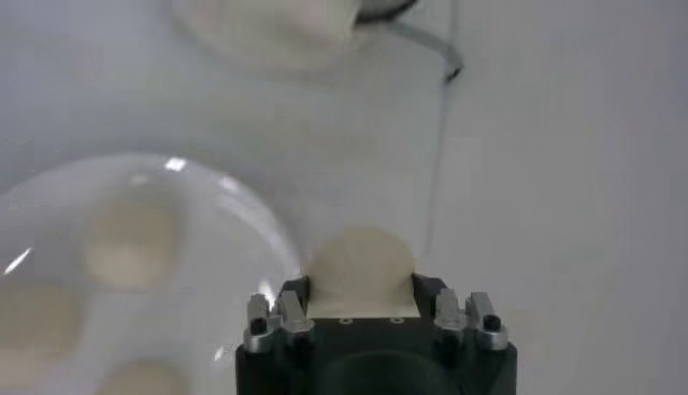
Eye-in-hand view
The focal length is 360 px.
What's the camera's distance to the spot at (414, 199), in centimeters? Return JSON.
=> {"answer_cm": 51.4}
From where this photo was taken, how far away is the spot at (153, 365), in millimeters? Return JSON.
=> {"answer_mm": 346}
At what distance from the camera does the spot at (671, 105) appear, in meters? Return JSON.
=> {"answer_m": 0.714}
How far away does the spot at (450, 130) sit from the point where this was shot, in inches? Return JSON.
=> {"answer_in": 21.3}
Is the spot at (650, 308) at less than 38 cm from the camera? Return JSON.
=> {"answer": false}
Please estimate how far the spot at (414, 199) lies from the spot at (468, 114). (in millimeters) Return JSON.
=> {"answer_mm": 169}
